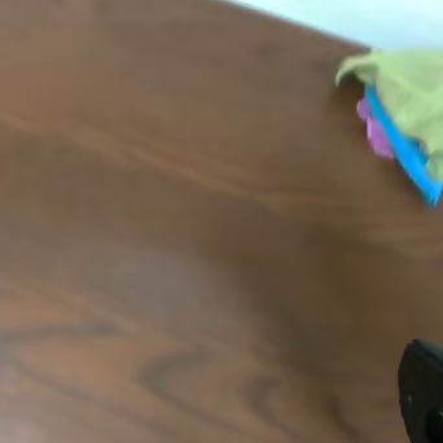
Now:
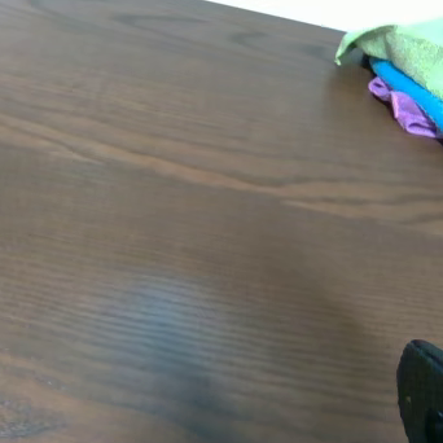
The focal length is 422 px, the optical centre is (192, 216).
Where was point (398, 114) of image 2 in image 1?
[370, 138]
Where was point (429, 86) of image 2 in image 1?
[396, 118]
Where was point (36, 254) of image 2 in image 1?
[107, 232]
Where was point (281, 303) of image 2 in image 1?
[251, 276]
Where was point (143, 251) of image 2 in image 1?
[171, 235]
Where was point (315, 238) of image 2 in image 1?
[282, 234]
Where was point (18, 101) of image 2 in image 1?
[92, 112]
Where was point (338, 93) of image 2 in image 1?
[330, 112]
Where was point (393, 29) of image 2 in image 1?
[378, 69]
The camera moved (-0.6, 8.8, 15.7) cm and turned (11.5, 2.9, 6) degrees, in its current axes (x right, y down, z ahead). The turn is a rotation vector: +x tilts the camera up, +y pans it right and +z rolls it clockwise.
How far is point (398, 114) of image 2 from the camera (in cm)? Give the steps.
In image 1: (370, 138)
Lens distortion: small
Corrected for the turn = (370, 138) rotated by (-11.5, -2.9, -6) degrees = (338, 208)
Disparity in y = 208 - 114 = 94 px
Pixels from centre = 208 - 216 = -8 px
Depth = (focal length · move down - pixels from centre · move ahead) / disparity = (422 · 8.8 - (-8) · 15.7) / 94 = (3713.6 - (-125.6)) / 94 = 3839.2 / 94 = 40.8 cm
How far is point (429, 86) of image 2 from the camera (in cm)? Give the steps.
In image 1: (396, 118)
Lens distortion: small
Corrected for the turn = (396, 118) rotated by (-11.5, -2.9, -6) degrees = (358, 187)
Disparity in y = 187 - 86 = 101 px
Pixels from centre = 187 - 216 = -29 px
Depth = (focal length · move down - pixels from centre · move ahead) / disparity = (422 · 8.8 - (-29) · 15.7) / 101 = (3713.6 - (-455.3)) / 101 = 4168.9 / 101 = 41.3 cm
